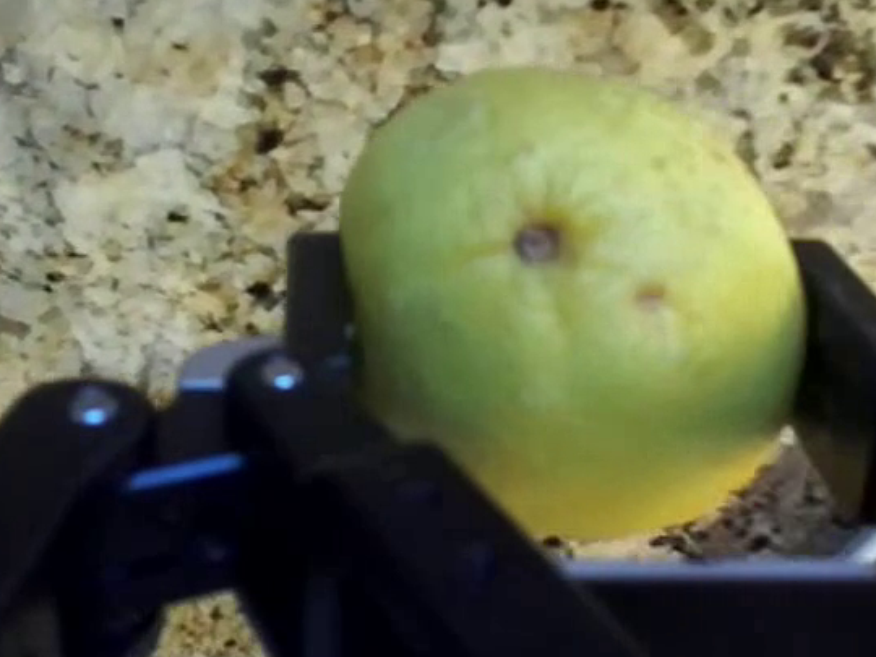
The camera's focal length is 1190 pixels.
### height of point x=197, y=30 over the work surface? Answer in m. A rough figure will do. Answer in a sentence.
Point x=197, y=30 is 0.00 metres above the work surface.

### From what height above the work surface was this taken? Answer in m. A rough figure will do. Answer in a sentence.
The lens's height over the work surface is 0.25 metres.

